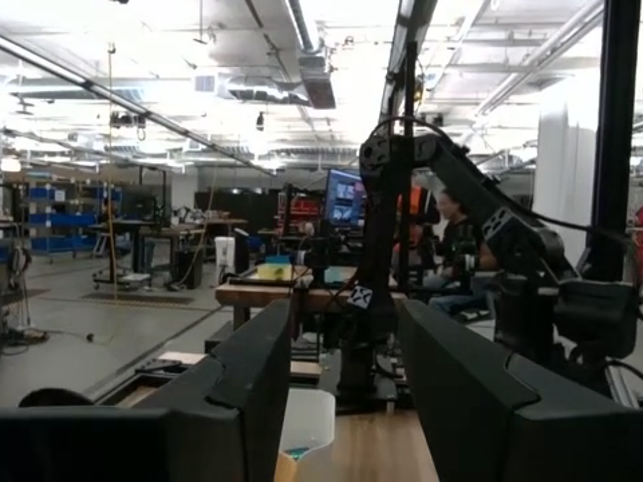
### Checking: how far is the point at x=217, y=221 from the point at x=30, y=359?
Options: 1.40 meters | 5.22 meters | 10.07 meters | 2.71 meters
2.71 meters

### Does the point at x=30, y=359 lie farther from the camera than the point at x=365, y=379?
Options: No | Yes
Yes

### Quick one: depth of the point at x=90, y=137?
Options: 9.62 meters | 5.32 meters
5.32 meters

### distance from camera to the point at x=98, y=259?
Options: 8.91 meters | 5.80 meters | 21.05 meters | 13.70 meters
5.80 meters

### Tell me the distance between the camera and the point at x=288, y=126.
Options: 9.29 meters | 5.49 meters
5.49 meters

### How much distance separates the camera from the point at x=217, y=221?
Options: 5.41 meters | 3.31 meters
5.41 meters

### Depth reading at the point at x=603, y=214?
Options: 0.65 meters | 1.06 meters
0.65 meters

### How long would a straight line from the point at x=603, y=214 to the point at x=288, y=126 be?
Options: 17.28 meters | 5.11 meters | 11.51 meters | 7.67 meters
5.11 meters

